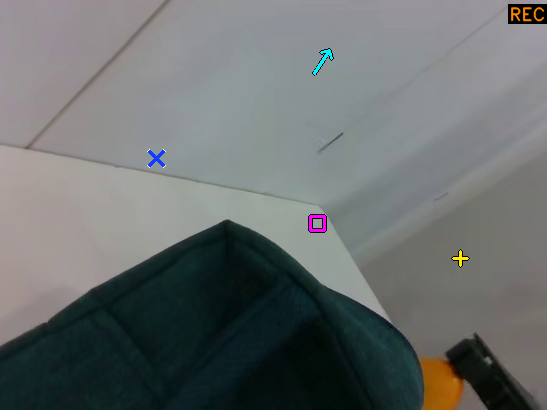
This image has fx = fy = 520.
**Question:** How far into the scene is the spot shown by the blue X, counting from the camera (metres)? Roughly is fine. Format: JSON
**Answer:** {"answer_m": 0.5}

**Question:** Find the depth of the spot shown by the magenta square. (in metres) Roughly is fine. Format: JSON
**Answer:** {"answer_m": 0.9}

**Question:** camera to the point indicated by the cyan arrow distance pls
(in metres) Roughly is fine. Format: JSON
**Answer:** {"answer_m": 0.5}

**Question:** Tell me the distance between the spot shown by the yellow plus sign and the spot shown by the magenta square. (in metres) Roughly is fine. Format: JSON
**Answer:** {"answer_m": 0.8}

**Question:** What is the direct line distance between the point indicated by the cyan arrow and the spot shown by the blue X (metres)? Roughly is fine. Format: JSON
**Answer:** {"answer_m": 0.2}

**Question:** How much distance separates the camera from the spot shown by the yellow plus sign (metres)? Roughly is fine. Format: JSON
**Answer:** {"answer_m": 1.5}

